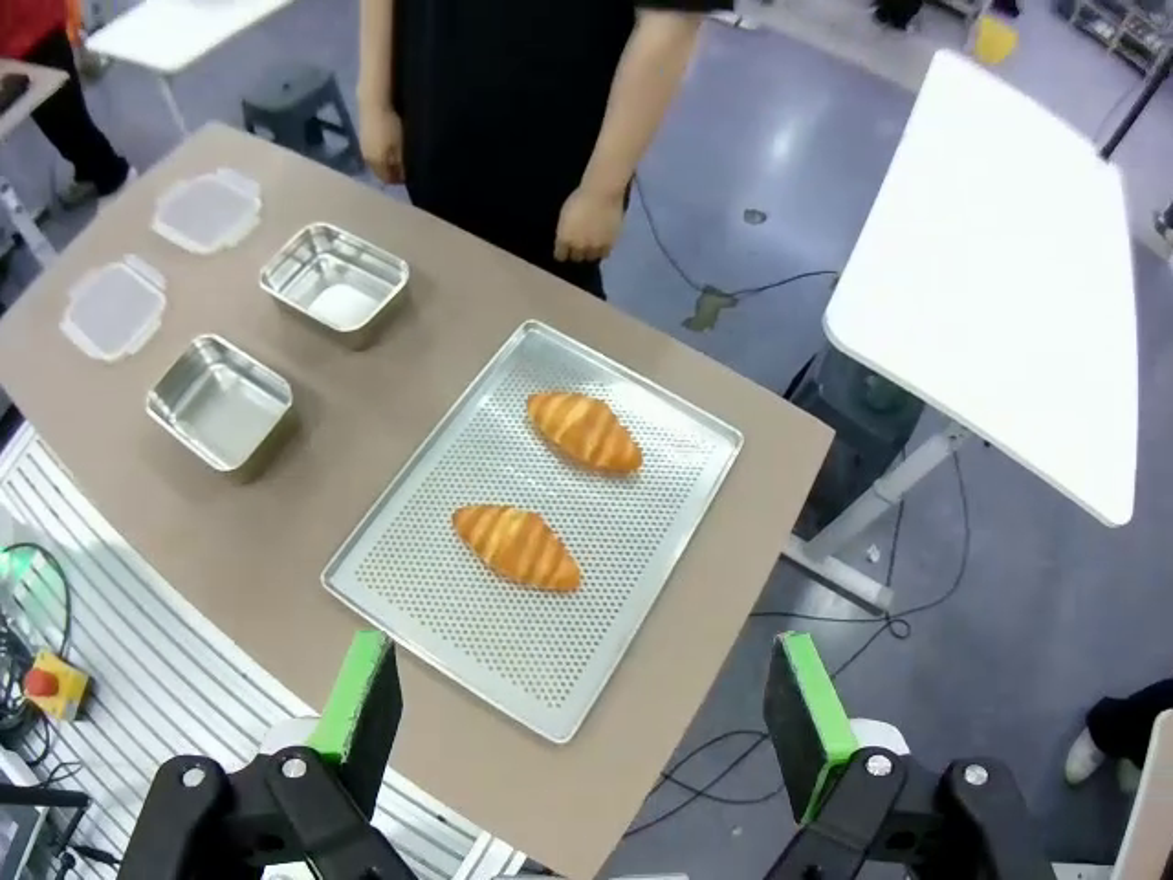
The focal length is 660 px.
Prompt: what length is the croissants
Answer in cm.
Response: around 12.4 centimeters

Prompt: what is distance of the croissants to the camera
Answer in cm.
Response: around 65.1 centimeters

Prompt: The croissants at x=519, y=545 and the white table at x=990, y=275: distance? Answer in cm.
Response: around 90.5 centimeters

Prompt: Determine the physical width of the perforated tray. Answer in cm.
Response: around 30.9 centimeters

